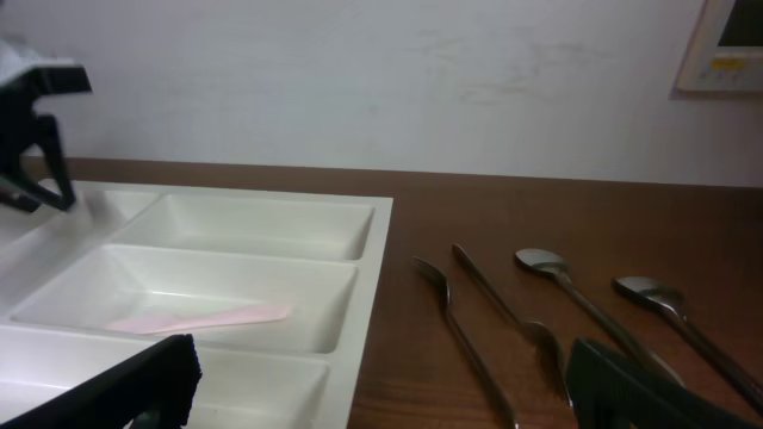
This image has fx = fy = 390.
- how far is the hand from the white container at pixel x=175, y=250 at the finger tips
Report lengths in centimetres. Round it. Digits only.
= 31
- sideways offset the spoon at pixel x=544, y=262 vs gripper
Report lengths in centimetres. Round it. Digits only. Use signs: + is right.
= +17
